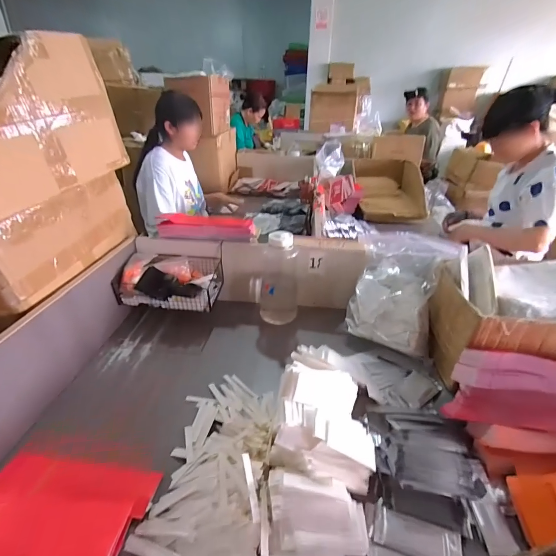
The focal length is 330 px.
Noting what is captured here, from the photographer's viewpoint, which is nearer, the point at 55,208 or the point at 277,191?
the point at 55,208

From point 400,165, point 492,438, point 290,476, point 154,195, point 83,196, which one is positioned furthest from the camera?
point 400,165

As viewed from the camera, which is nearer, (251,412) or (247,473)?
(247,473)

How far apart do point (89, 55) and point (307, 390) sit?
2.870 feet

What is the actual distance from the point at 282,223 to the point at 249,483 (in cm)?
124.1

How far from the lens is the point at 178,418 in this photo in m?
0.672

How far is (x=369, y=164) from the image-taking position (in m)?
2.050

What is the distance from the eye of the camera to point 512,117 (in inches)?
47.52

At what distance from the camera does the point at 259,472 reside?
0.521 m

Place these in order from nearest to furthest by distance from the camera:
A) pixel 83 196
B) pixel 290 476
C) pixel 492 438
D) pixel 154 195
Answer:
pixel 290 476
pixel 492 438
pixel 83 196
pixel 154 195

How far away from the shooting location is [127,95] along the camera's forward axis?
1.743 meters

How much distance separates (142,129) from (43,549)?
1.935 m

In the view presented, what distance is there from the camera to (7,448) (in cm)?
59.5

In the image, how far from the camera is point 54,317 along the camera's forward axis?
0.666 m

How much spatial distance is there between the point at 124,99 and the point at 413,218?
5.414 feet

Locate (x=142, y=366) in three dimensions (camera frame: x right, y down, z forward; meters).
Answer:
(-0.331, 0.217, 0.805)

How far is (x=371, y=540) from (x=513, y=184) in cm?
132.3

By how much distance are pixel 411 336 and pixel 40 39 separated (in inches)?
39.67

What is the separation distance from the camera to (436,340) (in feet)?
2.676

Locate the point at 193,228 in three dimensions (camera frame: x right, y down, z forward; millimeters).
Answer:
(-251, -146, 977)

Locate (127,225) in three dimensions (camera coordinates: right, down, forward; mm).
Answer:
(-460, -159, 1004)

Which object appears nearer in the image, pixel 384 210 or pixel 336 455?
pixel 336 455

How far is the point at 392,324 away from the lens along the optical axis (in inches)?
32.79
